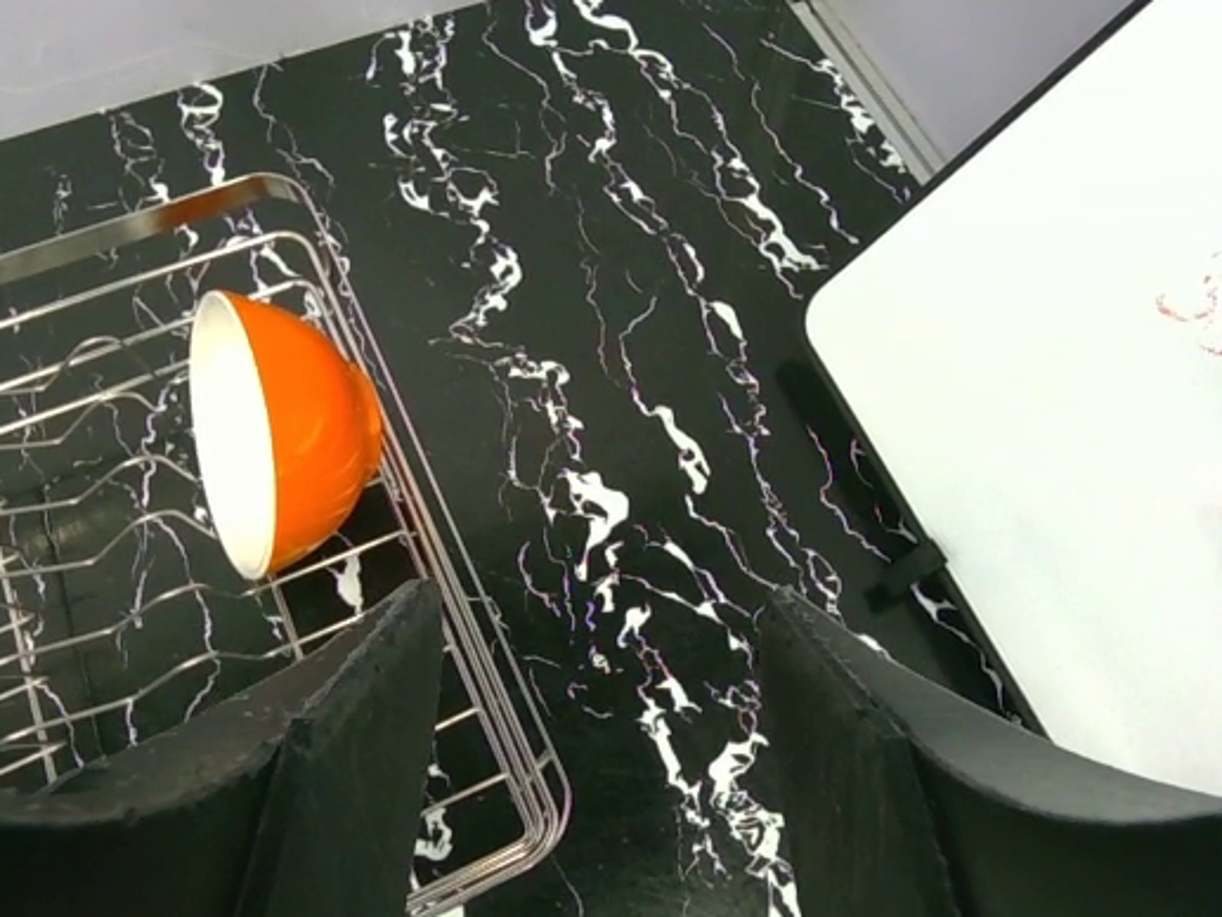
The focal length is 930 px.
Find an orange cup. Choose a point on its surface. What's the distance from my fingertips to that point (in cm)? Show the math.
Where the fingertips would meet: at (591, 610), depth ~ 14.9 cm
Orange cup: at (287, 410), depth ~ 33.7 cm
Forward = object depth - fingertip depth = 33.7 - 14.9 = 18.8 cm
Right of the fingertips ~ -11.3 cm
Down from the fingertips ~ -4.8 cm
Total distance = sqrt(forward**2 + right**2 + down**2) = sqrt(18.8**2 + (-11.3)**2 + (-4.8)**2) = 22.5 cm
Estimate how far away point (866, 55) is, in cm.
62.7
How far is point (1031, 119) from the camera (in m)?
0.399
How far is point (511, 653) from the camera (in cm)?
43.1
